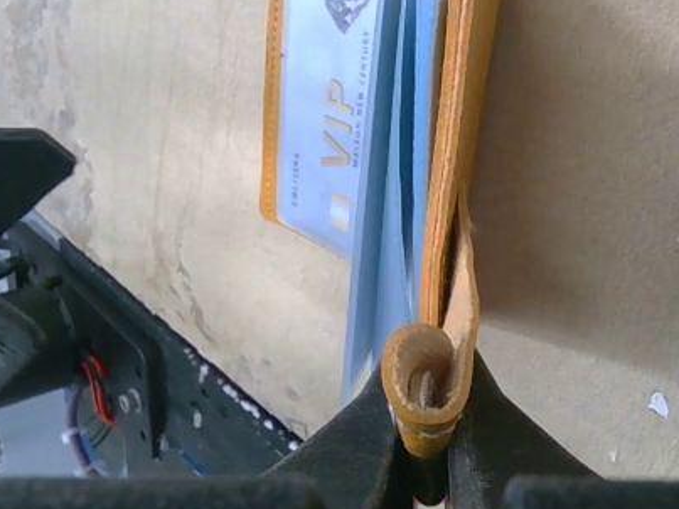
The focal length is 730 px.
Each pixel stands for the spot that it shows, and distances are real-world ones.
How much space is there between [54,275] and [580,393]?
36.5 cm

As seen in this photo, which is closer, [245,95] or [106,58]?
[245,95]

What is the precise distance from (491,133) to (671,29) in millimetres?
53

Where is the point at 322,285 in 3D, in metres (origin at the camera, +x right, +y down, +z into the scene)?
(-0.005, 0.011, 0.259)

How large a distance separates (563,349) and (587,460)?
31mm

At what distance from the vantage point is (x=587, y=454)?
0.182 m

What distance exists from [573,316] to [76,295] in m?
0.332

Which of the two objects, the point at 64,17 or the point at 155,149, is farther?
the point at 64,17

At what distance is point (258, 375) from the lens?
31.4 centimetres

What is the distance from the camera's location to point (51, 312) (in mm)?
436

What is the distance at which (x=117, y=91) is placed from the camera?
356mm

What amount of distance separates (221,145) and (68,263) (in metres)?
0.203

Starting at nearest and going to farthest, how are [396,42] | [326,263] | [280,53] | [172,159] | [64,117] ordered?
1. [396,42]
2. [280,53]
3. [326,263]
4. [172,159]
5. [64,117]

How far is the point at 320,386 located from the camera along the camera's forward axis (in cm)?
27.7

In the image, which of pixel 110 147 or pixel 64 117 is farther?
pixel 64 117

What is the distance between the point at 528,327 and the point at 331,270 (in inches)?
3.33

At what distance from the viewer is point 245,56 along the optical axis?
264mm

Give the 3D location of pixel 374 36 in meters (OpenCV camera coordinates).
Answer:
(0.009, -0.053, 0.180)

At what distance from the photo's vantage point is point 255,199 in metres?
0.281

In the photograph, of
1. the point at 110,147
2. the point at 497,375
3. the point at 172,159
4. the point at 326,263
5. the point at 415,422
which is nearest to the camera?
the point at 415,422

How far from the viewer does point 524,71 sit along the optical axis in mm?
170

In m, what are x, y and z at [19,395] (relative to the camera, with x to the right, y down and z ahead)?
(-0.171, 0.077, 0.420)

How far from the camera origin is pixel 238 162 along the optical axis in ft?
0.933
